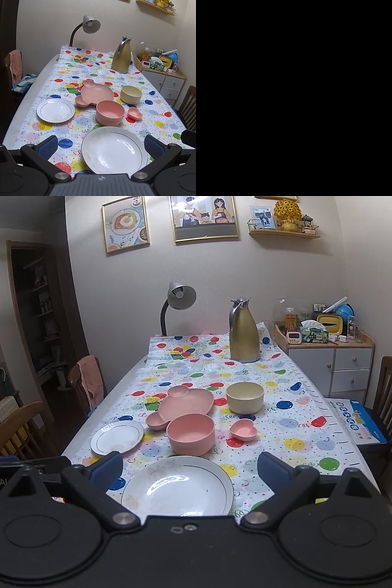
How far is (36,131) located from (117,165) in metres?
0.28

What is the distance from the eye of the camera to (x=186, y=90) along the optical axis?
4.100 feet

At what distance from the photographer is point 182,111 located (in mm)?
1258

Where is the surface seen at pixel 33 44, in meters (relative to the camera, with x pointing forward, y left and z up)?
(1.199, 0.669, 0.559)

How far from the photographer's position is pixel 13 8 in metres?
1.69

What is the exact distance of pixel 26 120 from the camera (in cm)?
44.7

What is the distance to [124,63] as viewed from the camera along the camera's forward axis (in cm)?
97.5

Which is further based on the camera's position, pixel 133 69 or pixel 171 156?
pixel 133 69

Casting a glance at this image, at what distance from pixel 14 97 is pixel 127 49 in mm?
1020

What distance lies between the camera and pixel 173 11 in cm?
114.2

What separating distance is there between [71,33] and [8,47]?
1.80 metres

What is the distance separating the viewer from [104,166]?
0.35m

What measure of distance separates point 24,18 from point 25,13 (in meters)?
0.06

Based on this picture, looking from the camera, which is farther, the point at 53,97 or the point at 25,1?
the point at 25,1

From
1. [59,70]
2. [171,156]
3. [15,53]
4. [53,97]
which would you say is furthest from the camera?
[15,53]

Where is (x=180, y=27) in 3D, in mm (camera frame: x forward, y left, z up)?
(1249, -989, 873)

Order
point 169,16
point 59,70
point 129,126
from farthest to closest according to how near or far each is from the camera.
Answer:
point 169,16, point 59,70, point 129,126

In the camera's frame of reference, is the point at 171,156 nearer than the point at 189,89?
Yes

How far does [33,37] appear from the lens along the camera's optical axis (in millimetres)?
1159

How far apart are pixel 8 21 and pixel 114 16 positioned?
6.800 feet

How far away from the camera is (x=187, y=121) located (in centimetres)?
111.6

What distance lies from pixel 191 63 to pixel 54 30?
4.828ft

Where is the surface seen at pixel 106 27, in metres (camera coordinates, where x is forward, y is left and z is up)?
(1.216, -0.078, 0.711)
